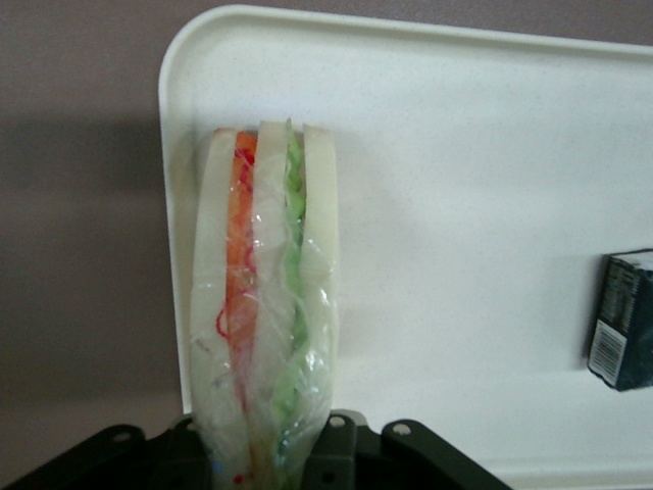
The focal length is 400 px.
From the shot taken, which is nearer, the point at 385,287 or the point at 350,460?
the point at 350,460

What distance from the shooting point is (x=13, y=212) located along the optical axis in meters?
0.179

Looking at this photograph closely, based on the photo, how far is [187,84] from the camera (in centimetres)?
16.8

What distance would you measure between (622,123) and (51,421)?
33.7cm

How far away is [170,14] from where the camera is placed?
0.160 m

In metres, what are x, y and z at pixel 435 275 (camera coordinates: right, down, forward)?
(0.056, 0.013, 0.210)

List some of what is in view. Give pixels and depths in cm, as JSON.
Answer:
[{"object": "tray", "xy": [458, 153], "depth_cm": 19.0}]

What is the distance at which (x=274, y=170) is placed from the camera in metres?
0.133

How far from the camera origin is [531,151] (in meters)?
0.193

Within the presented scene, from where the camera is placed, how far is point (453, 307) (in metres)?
0.218

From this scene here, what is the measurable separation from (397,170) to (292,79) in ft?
0.208

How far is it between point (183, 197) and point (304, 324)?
10.1 centimetres

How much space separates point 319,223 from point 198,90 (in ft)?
0.297

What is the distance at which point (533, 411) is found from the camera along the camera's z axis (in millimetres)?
250

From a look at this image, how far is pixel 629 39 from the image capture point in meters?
0.182

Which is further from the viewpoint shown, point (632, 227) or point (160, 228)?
point (632, 227)

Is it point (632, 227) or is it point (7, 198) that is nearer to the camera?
point (7, 198)

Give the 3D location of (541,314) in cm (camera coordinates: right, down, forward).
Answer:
(12.2, 3.7, 22.6)
